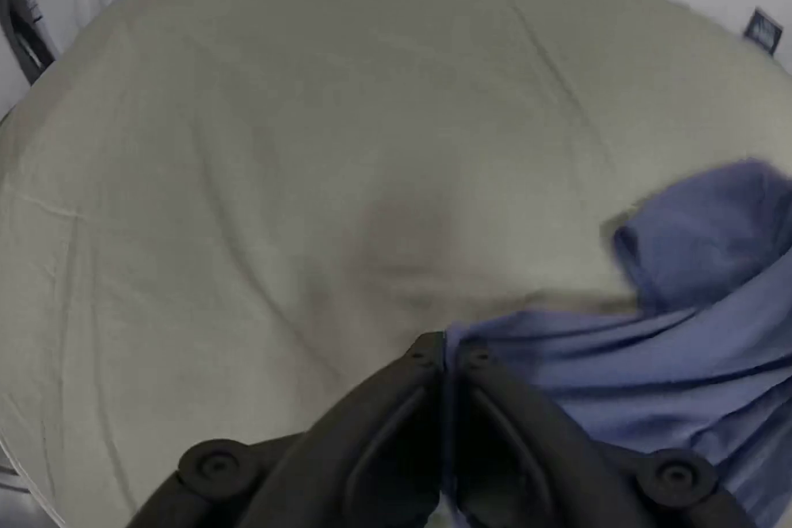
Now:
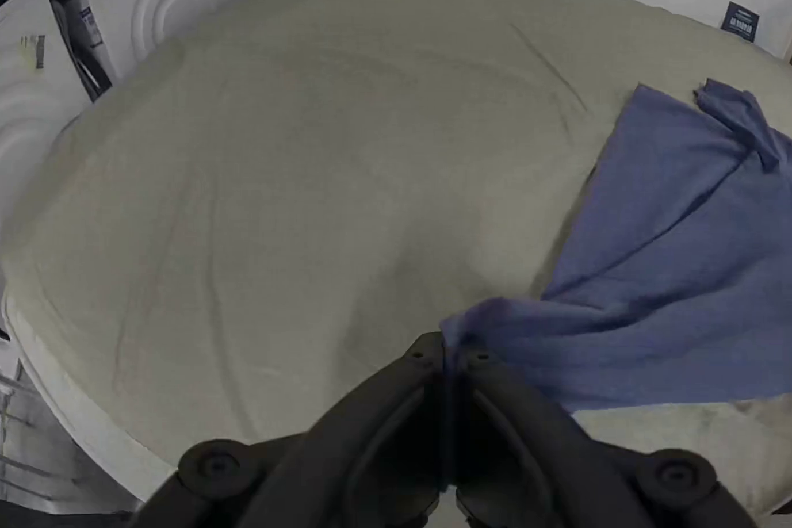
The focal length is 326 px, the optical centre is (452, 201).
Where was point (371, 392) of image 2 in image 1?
on the gripper
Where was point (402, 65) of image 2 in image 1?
[342, 70]
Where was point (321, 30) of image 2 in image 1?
[257, 4]
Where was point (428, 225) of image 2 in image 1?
hidden
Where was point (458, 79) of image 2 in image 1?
[421, 103]
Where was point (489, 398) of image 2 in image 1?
on the gripper
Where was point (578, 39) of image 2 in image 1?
[597, 39]
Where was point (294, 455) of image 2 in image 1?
on the gripper
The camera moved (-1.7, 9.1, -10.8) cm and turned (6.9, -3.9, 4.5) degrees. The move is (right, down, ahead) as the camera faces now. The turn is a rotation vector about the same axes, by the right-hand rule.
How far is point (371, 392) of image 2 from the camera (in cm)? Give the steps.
In image 1: it moves with the camera, so can't triangulate
Estimated depth ≈ 7.4 cm
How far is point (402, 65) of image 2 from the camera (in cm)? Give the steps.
In image 1: (342, 70)
Lens distortion: too large to triangulate
Estimated depth ≈ 35.6 cm
